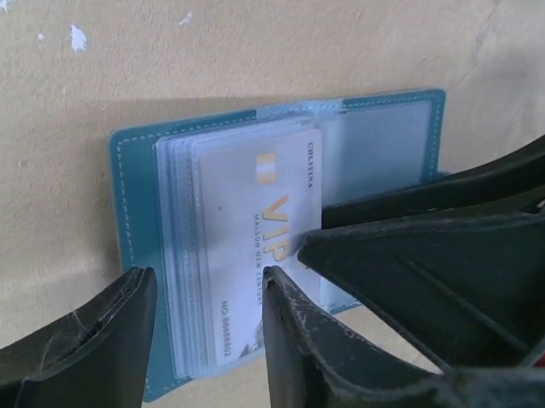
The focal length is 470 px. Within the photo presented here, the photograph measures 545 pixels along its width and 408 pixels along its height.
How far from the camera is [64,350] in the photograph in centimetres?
7.7

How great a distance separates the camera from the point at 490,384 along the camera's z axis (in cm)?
3.3

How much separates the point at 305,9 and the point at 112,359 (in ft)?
0.479

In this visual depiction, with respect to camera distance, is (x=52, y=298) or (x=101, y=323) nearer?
(x=101, y=323)

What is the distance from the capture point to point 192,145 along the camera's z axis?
0.520ft

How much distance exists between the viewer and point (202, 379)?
0.209 m

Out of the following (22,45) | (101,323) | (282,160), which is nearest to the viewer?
(101,323)

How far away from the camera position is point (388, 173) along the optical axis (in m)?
0.222

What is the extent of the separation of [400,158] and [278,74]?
7.6 centimetres

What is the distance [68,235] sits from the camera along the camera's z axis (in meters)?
0.159

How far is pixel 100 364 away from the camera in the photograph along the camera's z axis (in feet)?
0.261

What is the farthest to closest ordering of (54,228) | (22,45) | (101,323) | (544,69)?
(544,69) > (54,228) > (22,45) > (101,323)

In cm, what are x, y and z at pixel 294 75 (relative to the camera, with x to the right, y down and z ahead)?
(0.8, -5.1, 18.7)

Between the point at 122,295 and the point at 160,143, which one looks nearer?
the point at 122,295

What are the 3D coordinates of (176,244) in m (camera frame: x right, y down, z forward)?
(-0.035, 0.015, 0.167)

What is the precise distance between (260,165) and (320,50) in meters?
0.056

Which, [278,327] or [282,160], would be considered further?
[282,160]

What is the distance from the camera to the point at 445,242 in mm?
163

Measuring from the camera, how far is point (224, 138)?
16.4 centimetres

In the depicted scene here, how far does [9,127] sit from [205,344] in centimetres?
10.6

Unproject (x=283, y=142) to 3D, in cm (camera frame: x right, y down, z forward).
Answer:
(0.4, -2.3, 17.7)

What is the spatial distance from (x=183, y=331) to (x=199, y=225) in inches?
1.69

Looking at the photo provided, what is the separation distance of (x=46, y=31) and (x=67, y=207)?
0.186 ft
